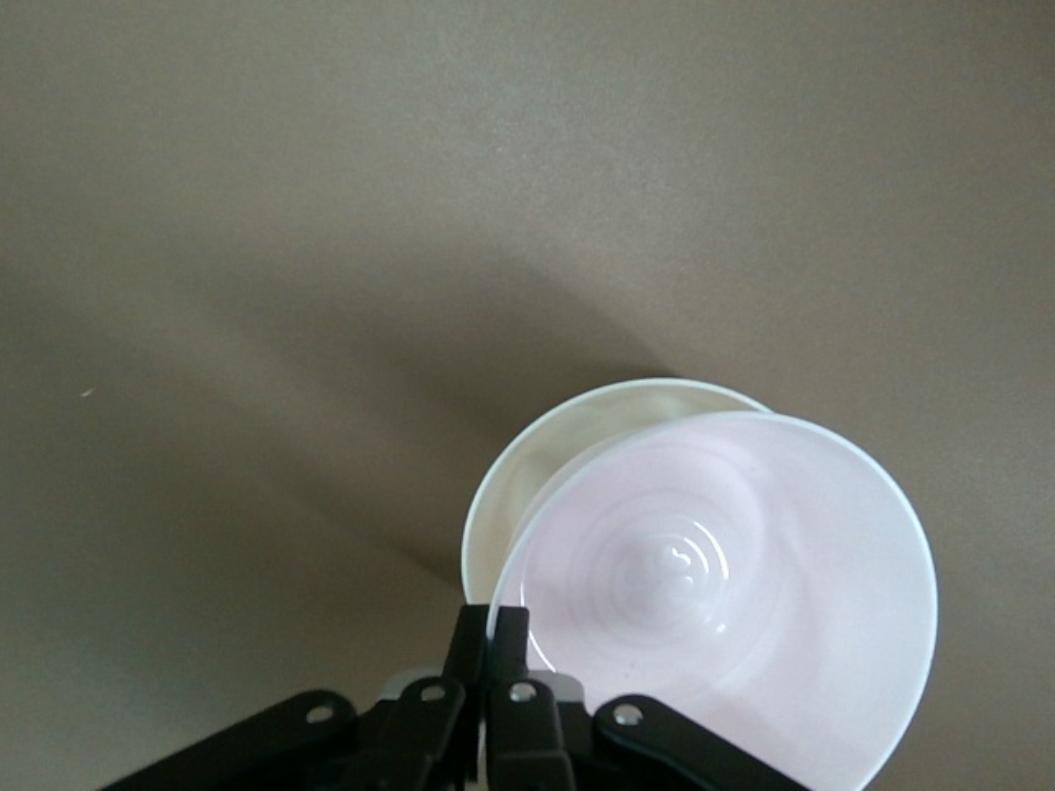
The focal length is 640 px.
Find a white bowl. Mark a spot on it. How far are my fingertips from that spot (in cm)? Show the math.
Where the fingertips would meet: at (492, 644), depth: about 16.4 cm
White bowl: at (727, 567), depth: about 21.0 cm
Forward = object depth - fingertip depth = 21.0 - 16.4 = 4.6 cm
Right of the fingertips: about 7.5 cm
Down from the fingertips: about -0.8 cm
Total distance = sqrt(forward^2 + right^2 + down^2) = sqrt(4.6^2 + 7.5^2 + (-0.8)^2) = 8.8 cm
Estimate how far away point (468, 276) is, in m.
0.225
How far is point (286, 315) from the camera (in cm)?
22.8
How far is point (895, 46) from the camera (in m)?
0.206
